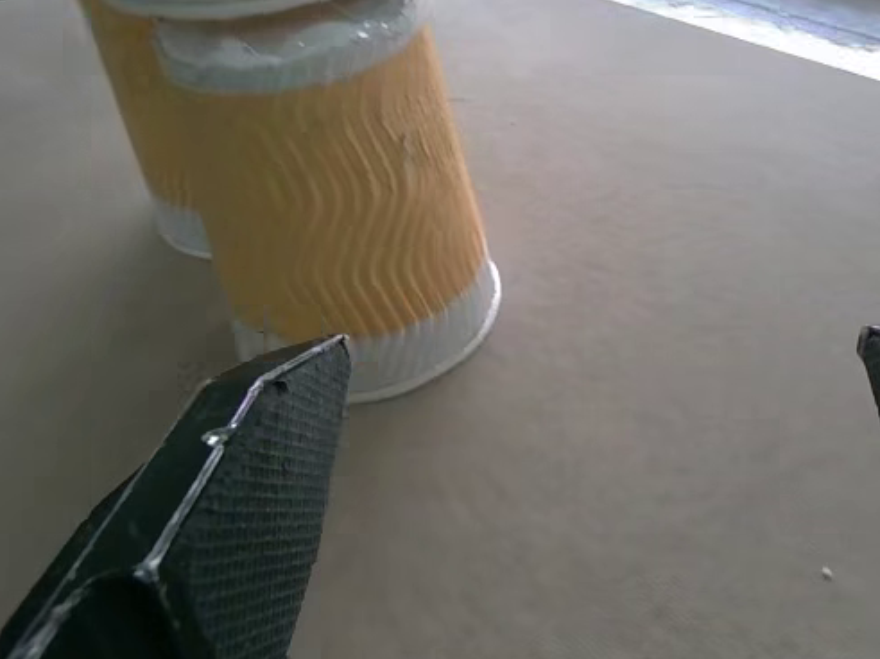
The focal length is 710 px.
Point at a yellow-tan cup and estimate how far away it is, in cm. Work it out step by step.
Pixel: (337, 196)
Edge pixels: (208, 227), (463, 159)
Size in pixels = √((463 − 208)² + (227 − 159)²) = 264 px
True size ≈ 5.8 cm
Distance = focal length × true size / size in pixels = 710 × 5.8 / 264 = 15.6 cm
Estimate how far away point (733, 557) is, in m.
0.142
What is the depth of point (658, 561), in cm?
14.3
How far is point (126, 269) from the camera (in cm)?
21.8
